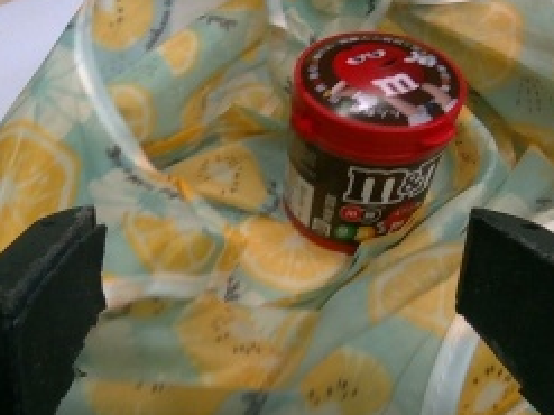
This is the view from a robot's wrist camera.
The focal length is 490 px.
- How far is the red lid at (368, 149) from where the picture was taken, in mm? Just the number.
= 176
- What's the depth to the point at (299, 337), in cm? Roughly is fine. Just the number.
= 16
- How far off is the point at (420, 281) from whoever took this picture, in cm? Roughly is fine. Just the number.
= 15
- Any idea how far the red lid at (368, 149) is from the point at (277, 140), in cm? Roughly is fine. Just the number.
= 9
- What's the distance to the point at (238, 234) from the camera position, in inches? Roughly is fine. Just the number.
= 8
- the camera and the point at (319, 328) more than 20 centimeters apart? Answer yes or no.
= no
